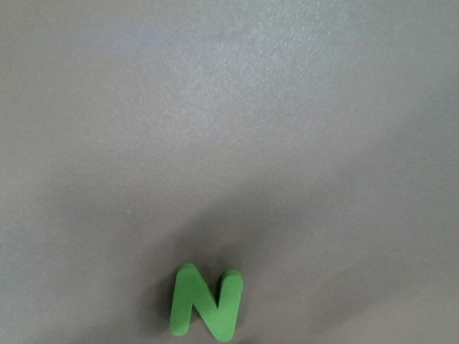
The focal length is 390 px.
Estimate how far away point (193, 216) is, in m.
0.17
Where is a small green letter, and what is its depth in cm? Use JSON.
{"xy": [191, 294], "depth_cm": 17.2}
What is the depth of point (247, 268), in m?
0.18
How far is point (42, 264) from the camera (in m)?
0.17
